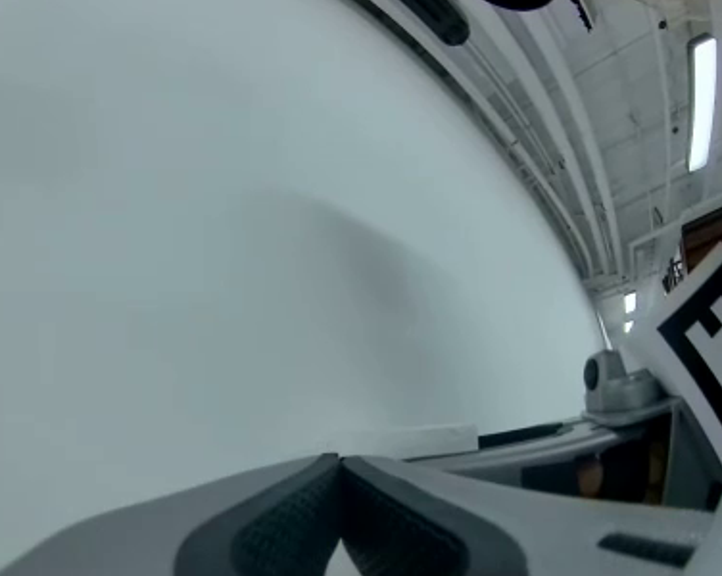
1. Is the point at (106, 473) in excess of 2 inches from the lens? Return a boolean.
true
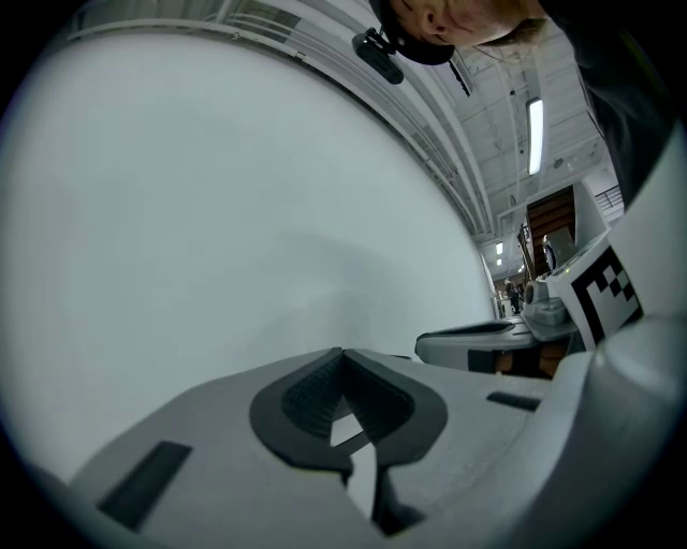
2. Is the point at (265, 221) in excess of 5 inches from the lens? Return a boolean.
true
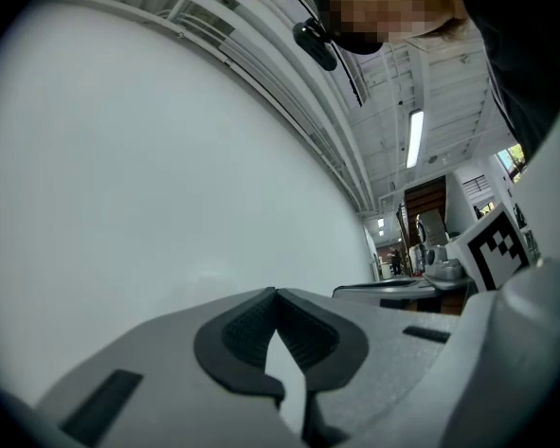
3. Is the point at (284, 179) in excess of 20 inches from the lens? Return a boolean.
true
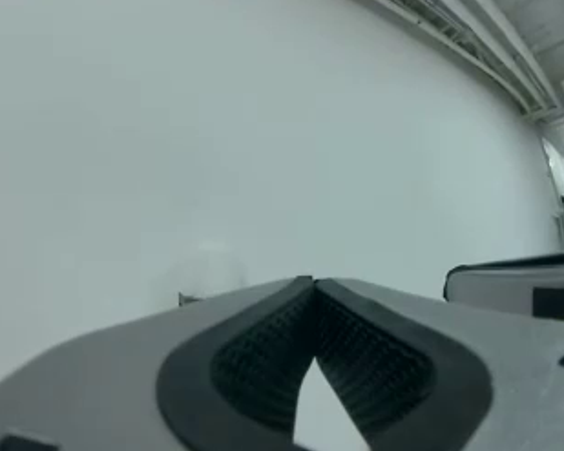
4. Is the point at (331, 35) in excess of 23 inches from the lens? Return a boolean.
true
